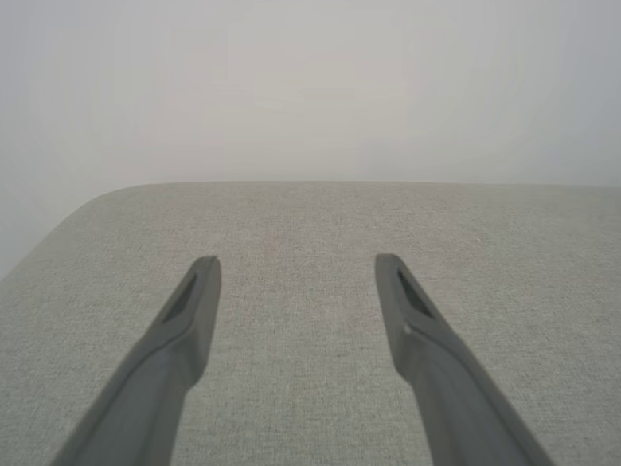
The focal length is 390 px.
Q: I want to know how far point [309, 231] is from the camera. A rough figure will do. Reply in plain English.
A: Judging by eye, point [309, 231] is 15 inches from the camera.
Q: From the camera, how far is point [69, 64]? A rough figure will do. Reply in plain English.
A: Along the camera's viewing axis, point [69, 64] is 22 inches out.
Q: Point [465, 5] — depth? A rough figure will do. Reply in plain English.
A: Judging by eye, point [465, 5] is 21 inches from the camera.
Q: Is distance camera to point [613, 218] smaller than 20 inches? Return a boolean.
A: True
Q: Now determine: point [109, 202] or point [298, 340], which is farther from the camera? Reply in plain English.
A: Of point [109, 202] and point [298, 340], the one sitting further away is point [109, 202].
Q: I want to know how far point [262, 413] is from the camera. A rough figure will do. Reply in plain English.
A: Judging by eye, point [262, 413] is 9 inches from the camera.
